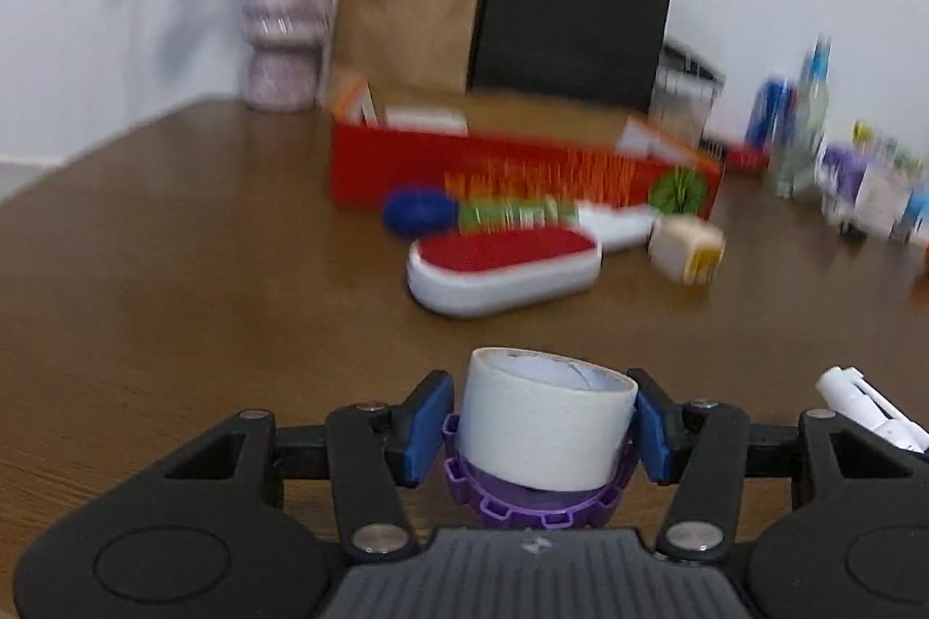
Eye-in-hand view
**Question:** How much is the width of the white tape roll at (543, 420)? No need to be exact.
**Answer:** That'd be about 4cm.

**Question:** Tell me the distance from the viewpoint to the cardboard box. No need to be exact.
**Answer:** Roughly 40cm.

